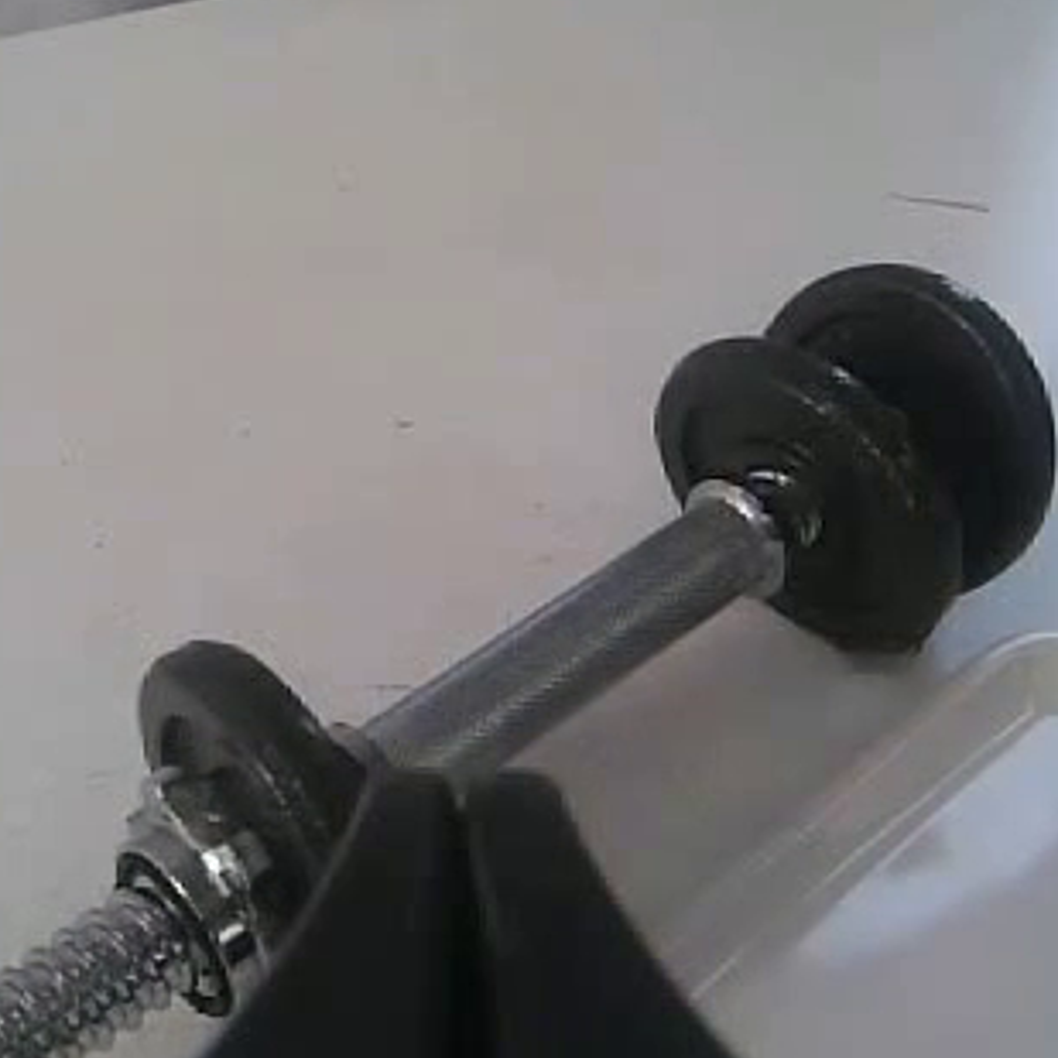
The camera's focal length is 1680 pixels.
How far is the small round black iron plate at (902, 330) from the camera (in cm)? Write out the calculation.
Actual size: about 8.4 cm
Opposite edges: (844, 271), (1038, 524)
Apparent size = sqrt((1038 - 844)^2 + (524 - 271)^2) = 319 px
Distance from the camera = focal length * actual size / apparent size = 1680 * 8.4 / 319 = 44.2 cm
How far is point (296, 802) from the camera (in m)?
0.307
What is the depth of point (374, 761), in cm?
34.2
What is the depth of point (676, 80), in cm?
72.7
